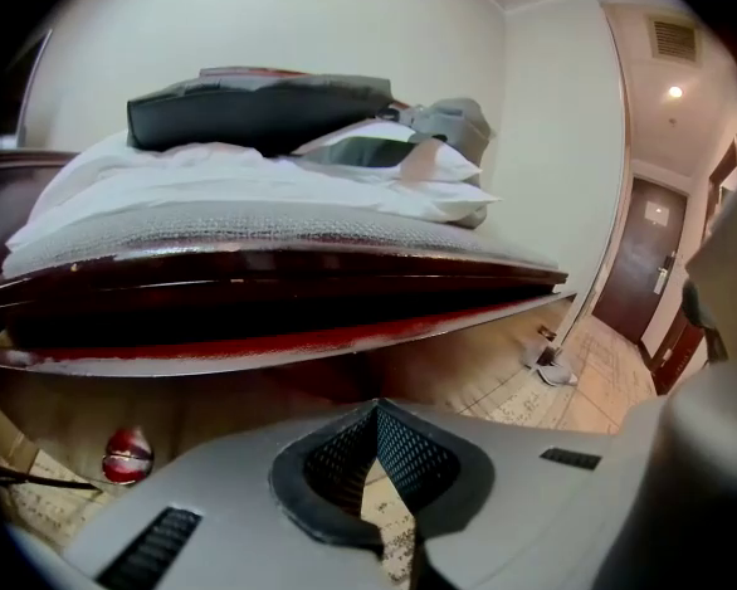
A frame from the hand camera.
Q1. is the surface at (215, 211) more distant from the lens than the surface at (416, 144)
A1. Nope.

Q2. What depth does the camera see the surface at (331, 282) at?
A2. Approximately 99 millimetres.

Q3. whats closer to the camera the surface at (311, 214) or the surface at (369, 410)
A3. the surface at (369, 410)

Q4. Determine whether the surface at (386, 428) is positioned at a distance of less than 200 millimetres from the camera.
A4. Yep.

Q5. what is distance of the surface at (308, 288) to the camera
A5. It's about 95 millimetres away.

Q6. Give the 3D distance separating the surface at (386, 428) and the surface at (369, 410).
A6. Estimated: 14 millimetres.

